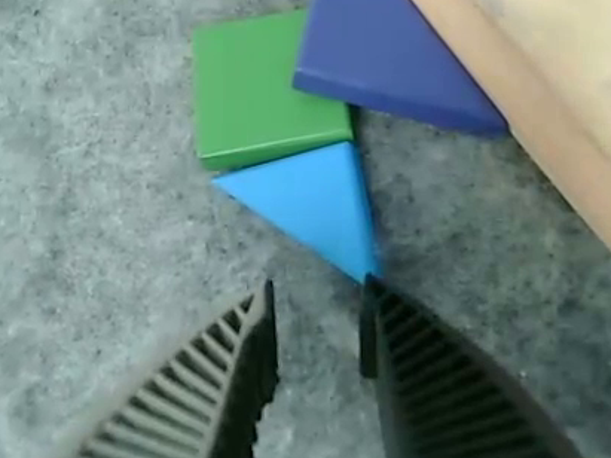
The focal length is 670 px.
The dark blue triangle at x=387, y=46 lies at roughly 5.4 in from the camera.
The depth of the green square at x=260, y=91 is 5.7 in.
From the lens, the tray at x=565, y=156 is about 5.0 in away.
The light blue triangle at x=305, y=211 is at a depth of 5.5 in.
Comparing the surface at x=262, y=14 with the surface at x=457, y=109, the nearer to the camera is the surface at x=457, y=109.
Of the surface at x=549, y=133 and the surface at x=176, y=183, the more remote from the camera is the surface at x=176, y=183.
The straight-line distance between the tray at x=565, y=156 and the dark blue triangle at x=387, y=46 is 1.6 in.
